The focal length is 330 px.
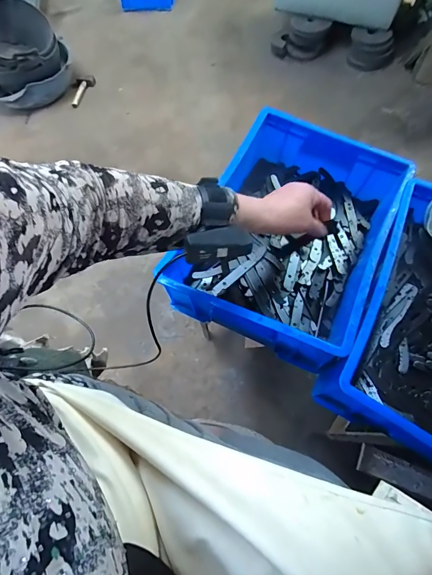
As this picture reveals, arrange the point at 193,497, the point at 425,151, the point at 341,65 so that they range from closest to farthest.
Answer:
1. the point at 193,497
2. the point at 425,151
3. the point at 341,65

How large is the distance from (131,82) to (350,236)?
1.75m

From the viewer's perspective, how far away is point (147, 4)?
2.21 m

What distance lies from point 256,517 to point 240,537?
2.1cm

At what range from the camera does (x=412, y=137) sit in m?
1.68

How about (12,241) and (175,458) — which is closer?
(12,241)

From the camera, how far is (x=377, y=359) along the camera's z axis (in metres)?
0.52

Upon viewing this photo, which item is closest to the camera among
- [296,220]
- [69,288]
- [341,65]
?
[296,220]

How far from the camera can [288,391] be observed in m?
1.13

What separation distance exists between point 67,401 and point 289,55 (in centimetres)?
223.7

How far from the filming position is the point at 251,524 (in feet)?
0.99

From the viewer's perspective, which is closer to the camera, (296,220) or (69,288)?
(296,220)

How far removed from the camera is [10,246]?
0.583 ft

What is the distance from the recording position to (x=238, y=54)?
1.93 m

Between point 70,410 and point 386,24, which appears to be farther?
point 386,24

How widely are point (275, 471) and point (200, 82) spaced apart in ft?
6.53

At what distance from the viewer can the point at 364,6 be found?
166.6 cm

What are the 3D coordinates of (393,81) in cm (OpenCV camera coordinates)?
(99.7, -115.3, 183.8)

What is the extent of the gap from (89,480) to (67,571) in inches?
1.82

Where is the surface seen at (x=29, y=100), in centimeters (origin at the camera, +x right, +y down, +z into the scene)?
(-99.5, -99.7, 174.5)

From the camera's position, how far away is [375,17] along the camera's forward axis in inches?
66.32

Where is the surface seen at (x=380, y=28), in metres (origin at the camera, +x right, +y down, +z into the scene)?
(0.860, -1.354, 1.713)

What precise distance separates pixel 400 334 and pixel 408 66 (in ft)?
6.35
